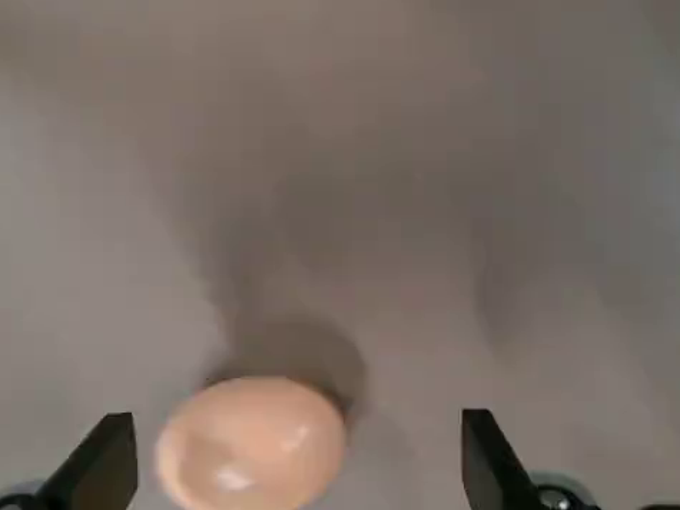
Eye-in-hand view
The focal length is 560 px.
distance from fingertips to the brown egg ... 2.3 centimeters
